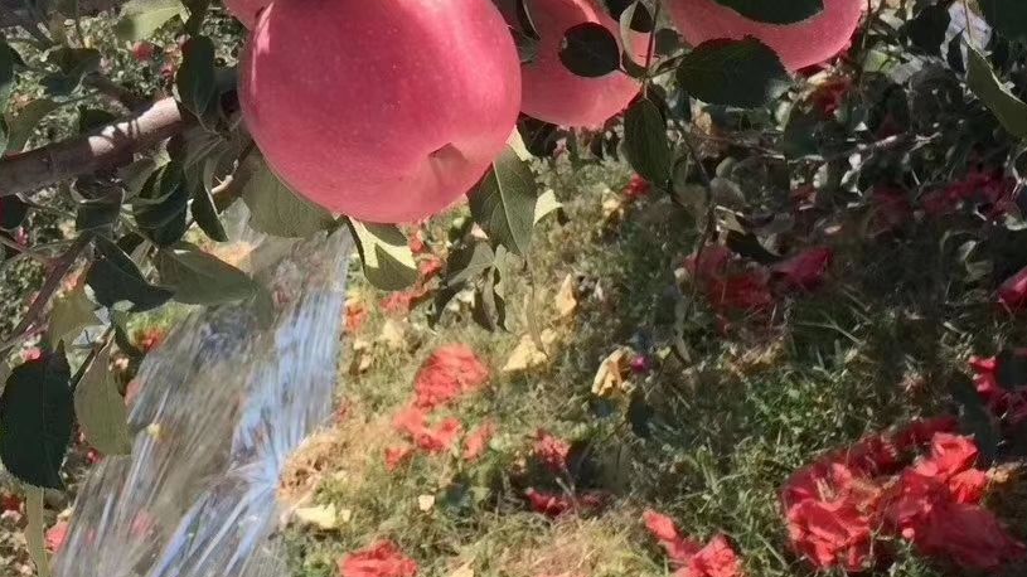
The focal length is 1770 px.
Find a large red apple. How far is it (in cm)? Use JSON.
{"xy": [381, 85], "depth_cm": 59.8}
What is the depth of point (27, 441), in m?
0.65
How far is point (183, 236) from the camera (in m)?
0.69
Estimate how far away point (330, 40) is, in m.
0.60
